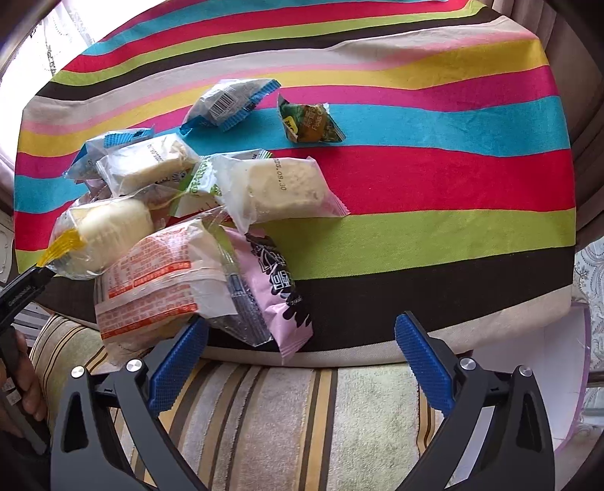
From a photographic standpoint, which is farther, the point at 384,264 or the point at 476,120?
the point at 476,120

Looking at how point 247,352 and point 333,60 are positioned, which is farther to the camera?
point 333,60

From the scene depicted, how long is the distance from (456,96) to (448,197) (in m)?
0.16

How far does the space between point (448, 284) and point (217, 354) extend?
0.463ft

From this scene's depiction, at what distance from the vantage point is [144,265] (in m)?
0.08

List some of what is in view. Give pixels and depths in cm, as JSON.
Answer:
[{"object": "orange-printed packet", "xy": [151, 287], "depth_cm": 8.2}, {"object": "small green packet", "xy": [310, 120], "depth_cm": 13.6}, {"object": "blue-edged packet", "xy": [230, 101], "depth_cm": 15.2}, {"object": "cloth", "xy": [434, 181], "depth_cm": 14.7}, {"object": "striped cushion", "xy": [283, 416], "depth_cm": 9.9}, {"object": "pink packet", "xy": [276, 291], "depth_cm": 10.0}]

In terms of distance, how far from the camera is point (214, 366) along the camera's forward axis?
0.11 m

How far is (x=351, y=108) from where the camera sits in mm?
178

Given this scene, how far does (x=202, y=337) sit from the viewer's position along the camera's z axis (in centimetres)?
9.4

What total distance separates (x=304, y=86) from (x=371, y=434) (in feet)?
0.94

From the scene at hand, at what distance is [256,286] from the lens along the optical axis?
0.10m

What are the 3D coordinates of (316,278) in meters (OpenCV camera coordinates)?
(0.007, 0.015, 0.127)

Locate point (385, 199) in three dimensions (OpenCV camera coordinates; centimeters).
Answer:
(5.4, -3.4, 14.3)

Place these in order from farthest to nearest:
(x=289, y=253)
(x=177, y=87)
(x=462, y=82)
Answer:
(x=177, y=87) > (x=462, y=82) > (x=289, y=253)

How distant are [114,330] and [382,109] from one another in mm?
254

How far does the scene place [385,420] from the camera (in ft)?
0.31

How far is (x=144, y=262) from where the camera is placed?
0.09m

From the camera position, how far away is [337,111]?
177mm
